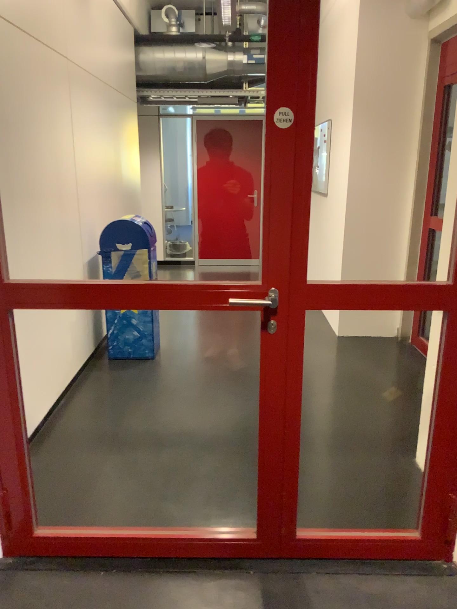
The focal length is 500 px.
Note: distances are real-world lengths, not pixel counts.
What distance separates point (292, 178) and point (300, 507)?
1459 millimetres

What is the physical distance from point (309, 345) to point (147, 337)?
52.7 inches

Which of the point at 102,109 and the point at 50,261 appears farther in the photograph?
the point at 102,109

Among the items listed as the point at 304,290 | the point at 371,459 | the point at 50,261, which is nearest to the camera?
the point at 304,290

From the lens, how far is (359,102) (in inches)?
159

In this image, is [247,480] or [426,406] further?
[247,480]

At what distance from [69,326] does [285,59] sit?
2.49 meters

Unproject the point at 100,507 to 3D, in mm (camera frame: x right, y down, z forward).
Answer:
(-575, 906, 2234)

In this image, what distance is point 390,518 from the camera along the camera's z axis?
85.0 inches

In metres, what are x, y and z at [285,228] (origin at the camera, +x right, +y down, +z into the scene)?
(0.18, -0.24, 1.62)

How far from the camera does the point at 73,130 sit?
343cm

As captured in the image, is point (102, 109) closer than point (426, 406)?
No

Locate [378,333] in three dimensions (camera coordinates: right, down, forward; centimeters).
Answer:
(133, 27, 449)

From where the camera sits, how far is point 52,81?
3023 millimetres

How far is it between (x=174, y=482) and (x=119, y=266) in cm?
188

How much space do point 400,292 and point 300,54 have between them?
31.2 inches

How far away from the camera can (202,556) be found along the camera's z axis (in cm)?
195

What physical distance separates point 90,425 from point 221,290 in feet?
5.47

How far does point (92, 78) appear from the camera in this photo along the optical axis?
392 centimetres

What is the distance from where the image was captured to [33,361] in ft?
9.36

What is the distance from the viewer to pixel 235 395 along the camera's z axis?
3410mm

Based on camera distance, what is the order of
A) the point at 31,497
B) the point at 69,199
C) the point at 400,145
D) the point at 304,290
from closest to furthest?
the point at 304,290
the point at 31,497
the point at 69,199
the point at 400,145

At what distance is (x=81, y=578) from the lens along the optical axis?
6.12 feet
